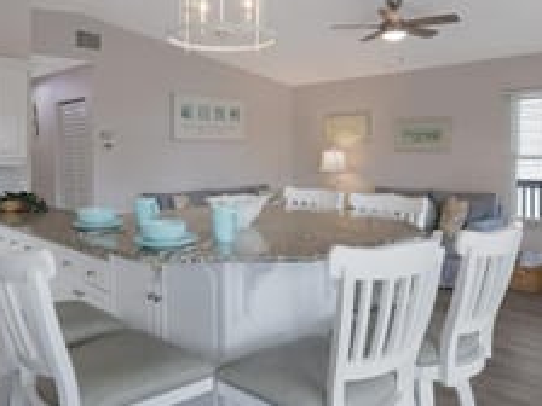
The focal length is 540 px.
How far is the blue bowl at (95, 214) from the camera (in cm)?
246.5
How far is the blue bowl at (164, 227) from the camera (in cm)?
197.9
